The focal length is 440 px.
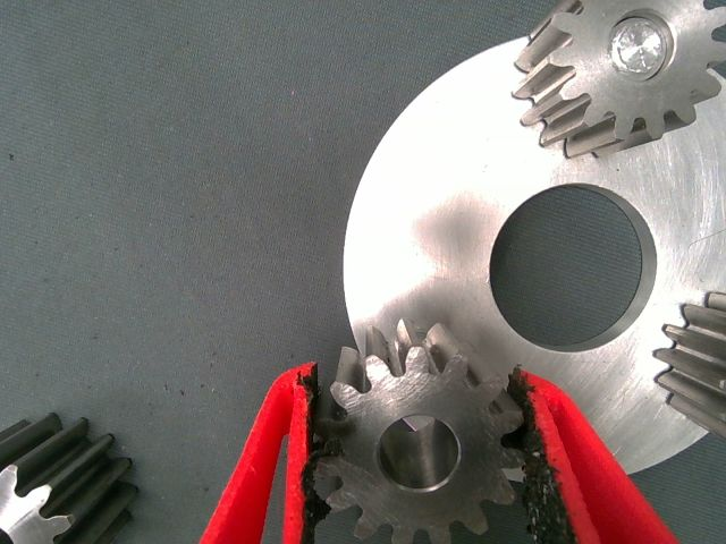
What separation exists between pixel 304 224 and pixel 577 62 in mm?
83

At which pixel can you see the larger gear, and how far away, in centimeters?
(376,407), 7.9 centimeters

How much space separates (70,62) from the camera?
129 millimetres

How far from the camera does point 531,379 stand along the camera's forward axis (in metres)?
0.086

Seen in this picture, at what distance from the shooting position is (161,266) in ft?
0.446

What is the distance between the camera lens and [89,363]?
13.9 cm

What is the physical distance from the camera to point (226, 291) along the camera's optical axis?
0.137 meters

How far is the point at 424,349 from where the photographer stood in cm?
8.2

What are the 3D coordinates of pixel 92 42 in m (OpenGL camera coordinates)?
(-0.082, 0.069, -0.129)

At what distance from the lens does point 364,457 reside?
0.080 meters

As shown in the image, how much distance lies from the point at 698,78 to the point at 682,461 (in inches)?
4.72

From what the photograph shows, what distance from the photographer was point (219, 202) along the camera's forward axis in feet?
0.440

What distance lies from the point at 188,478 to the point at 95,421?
35 millimetres

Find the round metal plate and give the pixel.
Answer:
[454, 226]

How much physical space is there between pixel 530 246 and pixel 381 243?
0.047m

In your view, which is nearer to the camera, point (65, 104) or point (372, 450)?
point (372, 450)

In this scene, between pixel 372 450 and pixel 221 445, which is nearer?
pixel 372 450

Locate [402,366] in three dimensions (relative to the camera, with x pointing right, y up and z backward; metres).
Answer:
(0.006, -0.017, -0.083)
